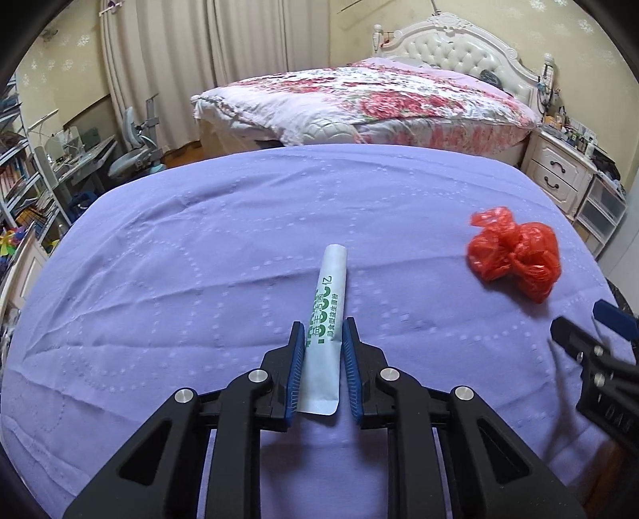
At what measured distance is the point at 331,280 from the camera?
0.14 metres

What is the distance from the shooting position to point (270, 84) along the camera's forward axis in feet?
2.67

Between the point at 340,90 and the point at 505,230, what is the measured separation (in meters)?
0.62

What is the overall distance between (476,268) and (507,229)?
3.6 centimetres

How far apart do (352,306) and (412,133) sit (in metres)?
0.53

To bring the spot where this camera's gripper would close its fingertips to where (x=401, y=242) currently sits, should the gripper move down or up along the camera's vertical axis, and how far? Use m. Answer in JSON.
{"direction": "up", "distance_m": 0.054}

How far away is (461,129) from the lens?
0.59 m

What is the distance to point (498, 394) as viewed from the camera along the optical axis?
9.6cm

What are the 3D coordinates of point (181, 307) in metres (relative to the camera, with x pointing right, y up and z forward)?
(-0.096, -0.027, 0.145)

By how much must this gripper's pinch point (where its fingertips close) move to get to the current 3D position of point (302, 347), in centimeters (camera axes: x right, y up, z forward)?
(-0.9, -0.1, -2.3)

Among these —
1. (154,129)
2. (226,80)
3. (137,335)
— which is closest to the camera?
(137,335)

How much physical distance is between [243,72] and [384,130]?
2421 mm

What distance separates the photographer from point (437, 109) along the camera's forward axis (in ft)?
1.75

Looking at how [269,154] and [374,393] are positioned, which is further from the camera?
[269,154]

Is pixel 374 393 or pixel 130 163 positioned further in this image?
pixel 130 163

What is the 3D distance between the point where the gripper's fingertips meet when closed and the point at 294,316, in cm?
1.9

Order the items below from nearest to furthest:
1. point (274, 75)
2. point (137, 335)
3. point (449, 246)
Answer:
point (137, 335), point (449, 246), point (274, 75)

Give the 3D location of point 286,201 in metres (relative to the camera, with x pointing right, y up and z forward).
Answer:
(-0.033, 0.061, 0.215)

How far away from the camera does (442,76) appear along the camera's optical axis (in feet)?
3.98

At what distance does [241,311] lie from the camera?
0.14m

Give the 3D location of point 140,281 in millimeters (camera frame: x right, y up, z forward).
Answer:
(-151, -11, 162)

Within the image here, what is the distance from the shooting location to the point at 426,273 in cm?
15.4

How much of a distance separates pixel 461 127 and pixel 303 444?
84.6 centimetres

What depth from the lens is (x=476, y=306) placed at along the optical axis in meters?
0.13

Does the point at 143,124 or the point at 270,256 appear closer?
the point at 270,256

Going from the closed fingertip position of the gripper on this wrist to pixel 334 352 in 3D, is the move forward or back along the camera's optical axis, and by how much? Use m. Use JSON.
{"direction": "back", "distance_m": 0.020}

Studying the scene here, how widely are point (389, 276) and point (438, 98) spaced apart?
2.608 feet
